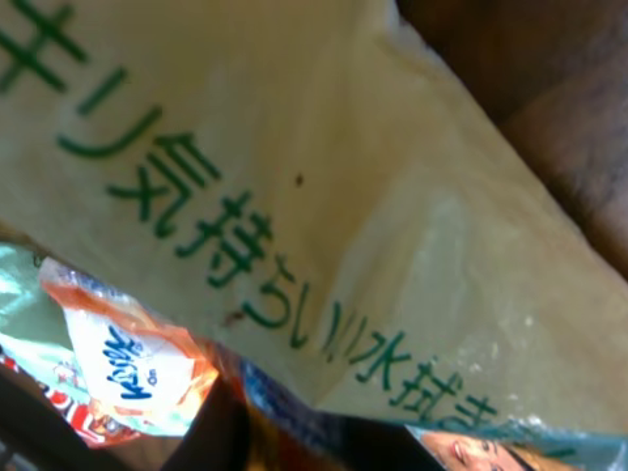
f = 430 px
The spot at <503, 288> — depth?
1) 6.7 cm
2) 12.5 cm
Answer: 1
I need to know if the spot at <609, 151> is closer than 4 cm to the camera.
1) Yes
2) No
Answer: 2
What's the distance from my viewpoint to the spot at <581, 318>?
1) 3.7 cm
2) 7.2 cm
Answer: 2
